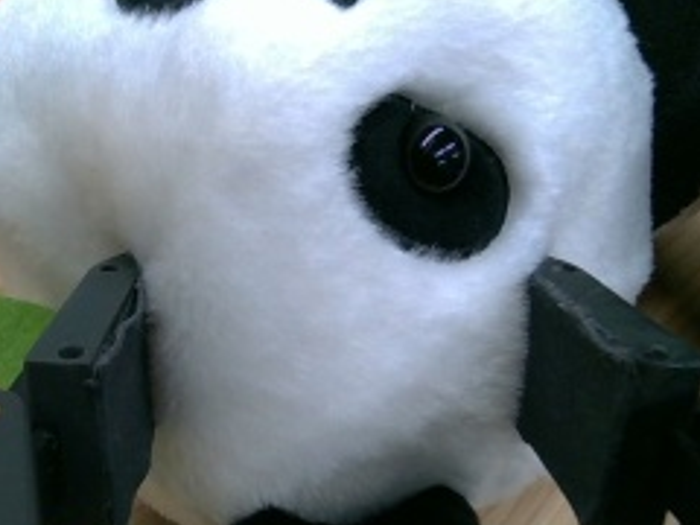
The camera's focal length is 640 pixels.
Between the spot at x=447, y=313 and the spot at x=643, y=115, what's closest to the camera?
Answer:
the spot at x=447, y=313
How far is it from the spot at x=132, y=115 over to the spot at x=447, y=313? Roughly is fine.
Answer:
6 cm
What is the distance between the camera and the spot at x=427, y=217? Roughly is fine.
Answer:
10 cm
